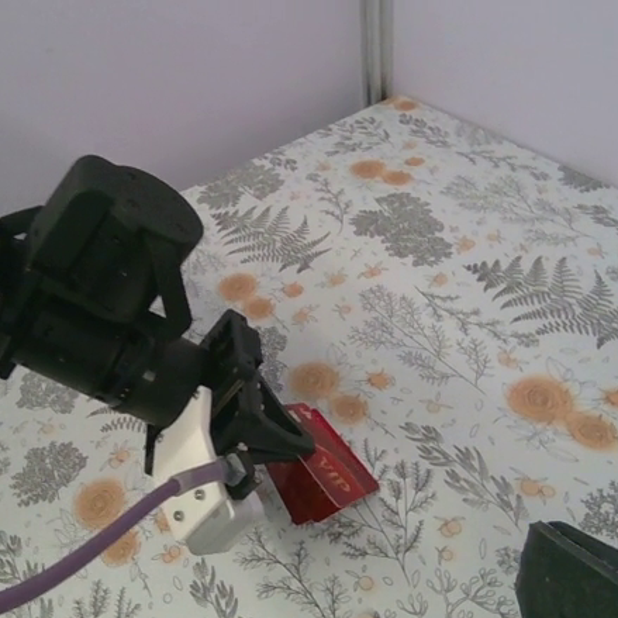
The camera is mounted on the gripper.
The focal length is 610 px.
### Lateral shift needed to align the end effector with the red card? A rough figure will do. Reply in plain English.
The off-center distance of the red card from the gripper centerline is 0.05 m right.

### Report the distance the red card lies ahead of the fingertips along the gripper's heading. A rough figure will do. Reply in plain English.
Depth-wise, along the approach, the red card lies in front of the fingers by 0.26 m.

